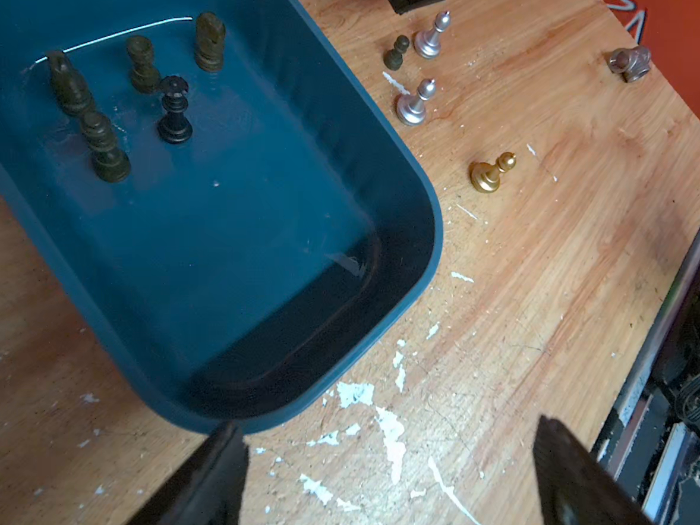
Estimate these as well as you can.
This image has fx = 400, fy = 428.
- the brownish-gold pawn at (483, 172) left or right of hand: right
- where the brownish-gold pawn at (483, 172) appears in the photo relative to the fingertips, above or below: above
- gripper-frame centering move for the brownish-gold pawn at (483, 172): right 8 centimetres; down 3 centimetres
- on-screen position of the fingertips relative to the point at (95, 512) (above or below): above
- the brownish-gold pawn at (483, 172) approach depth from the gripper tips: 23 centimetres
